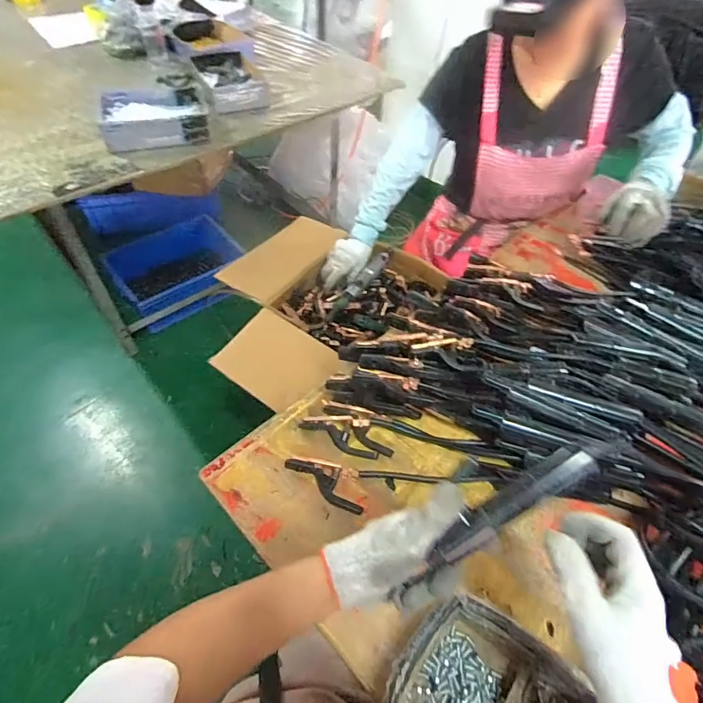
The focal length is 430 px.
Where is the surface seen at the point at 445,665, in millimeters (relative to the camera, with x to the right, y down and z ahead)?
(102, 343, 474)

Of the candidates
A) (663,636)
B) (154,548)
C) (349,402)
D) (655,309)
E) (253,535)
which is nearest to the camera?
(663,636)

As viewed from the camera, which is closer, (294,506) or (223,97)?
(294,506)

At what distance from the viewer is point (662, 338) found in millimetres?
702

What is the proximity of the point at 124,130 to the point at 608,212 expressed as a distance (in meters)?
1.135

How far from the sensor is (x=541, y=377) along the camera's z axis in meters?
0.635

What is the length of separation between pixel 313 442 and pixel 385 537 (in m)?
0.286

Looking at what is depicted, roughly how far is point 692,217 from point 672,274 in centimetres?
24.0

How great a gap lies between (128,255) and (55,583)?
4.131ft

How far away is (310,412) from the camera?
26.59 inches

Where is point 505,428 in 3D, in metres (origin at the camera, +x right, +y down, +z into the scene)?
(0.204, 0.103, 0.578)

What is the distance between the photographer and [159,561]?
49.34 inches

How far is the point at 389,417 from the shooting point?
64.6cm

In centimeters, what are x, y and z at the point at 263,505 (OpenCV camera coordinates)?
(-11.7, 20.5, 57.9)

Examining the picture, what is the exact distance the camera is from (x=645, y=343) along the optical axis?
2.249 ft

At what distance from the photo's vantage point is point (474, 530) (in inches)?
14.88

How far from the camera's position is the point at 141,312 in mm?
1679

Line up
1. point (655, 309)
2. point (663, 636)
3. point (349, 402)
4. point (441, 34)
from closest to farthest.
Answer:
point (663, 636) < point (349, 402) < point (655, 309) < point (441, 34)

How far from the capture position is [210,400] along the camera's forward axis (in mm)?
1574

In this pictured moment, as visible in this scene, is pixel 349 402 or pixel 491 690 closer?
pixel 491 690

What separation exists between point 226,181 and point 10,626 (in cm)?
224.1

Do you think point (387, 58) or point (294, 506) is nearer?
point (294, 506)

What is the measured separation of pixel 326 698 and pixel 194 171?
2.085 m
